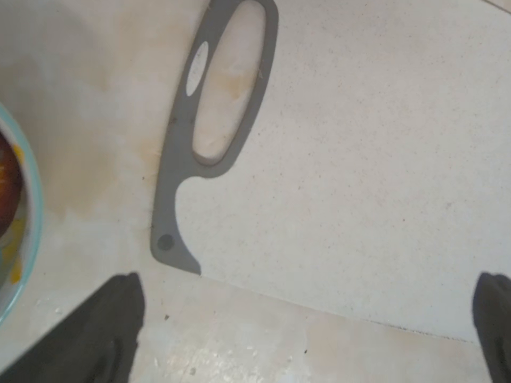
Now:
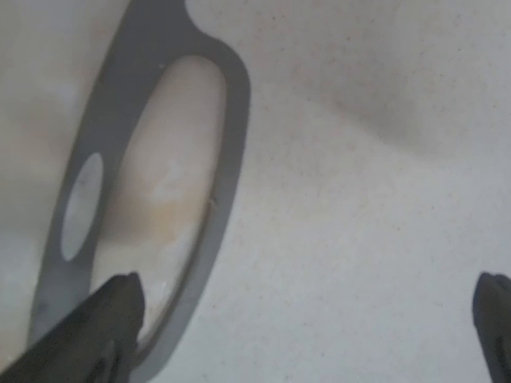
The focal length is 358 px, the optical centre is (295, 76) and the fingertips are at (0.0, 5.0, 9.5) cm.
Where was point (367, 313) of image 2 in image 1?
[345, 153]
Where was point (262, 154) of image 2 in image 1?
[284, 51]
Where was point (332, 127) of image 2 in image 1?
[320, 40]
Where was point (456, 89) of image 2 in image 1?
[387, 25]
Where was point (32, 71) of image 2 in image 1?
[177, 3]
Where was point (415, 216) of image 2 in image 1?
[370, 96]
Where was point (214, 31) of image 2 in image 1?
out of view
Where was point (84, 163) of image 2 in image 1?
[200, 46]
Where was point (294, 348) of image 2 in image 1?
[303, 169]
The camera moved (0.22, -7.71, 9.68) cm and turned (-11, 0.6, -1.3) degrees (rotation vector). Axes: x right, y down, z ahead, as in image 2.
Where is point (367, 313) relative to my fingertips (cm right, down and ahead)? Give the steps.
In image 1: (345, 153)
Lens distortion: small
With the camera's turn undone = (345, 153) rotated by (11, -0.6, 1.3) degrees = (339, 84)
Disparity in y = 84 - 313 = -229 px
Pixels from centre = 84 - 76 = 8 px
Depth = (focal length * move down - pixels from centre * move ahead) / disparity = (358 * (-7.71) - 8 * 9.68) / (-229) = (-2760.18 - 77.44) / (-229) = -2837.62 / (-229) = 12.4 cm
Right of the camera ≈ 2.5 cm
Down from the camera ≈ 7.7 cm
From the fingertips = (right, down, depth) - fingertips = (2.5, 7.7, 12.4) - (0.0, 5.0, 9.5) = (2.5, 2.7, 2.9) cm
Between the fingers? no
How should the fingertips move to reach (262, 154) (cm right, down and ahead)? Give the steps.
In image 1: (284, 51)
Lens distortion: small
With the camera's turn undone = (284, 51) rotated by (11, -0.6, 1.3) degrees = (281, -20)
Disparity in y = -20 - 154 = -174 px
Pixels from centre = -20 - 76 = -96 px
Depth = (focal length * move down - pixels from centre * move ahead) / disparity = (358 * (-7.71) - (-96) * 9.68) / (-174) = (-2760.18 - (-929.28)) / (-174) = -1830.9 / (-174) = 10.5 cm
Right of the camera ≈ -1.0 cm
Down from the camera ≈ 2.1 cm
From the fingertips = (right, down, depth) - fingertips = (-1.0, 2.1, 10.5) - (0.0, 5.0, 9.5) = (-1.0, -2.9, 1.0) cm
Between the fingers? no
